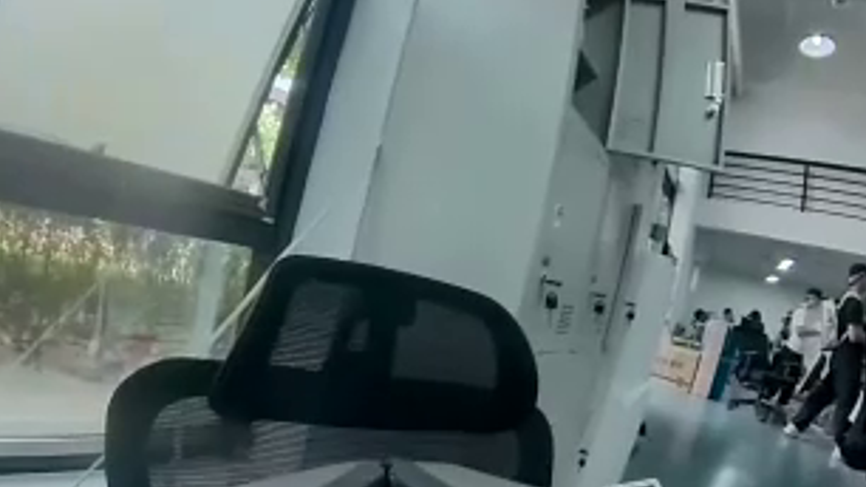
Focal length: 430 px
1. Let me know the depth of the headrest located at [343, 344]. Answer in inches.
The depth is 17.4 inches.
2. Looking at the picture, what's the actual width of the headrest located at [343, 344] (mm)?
176 millimeters, roughly.
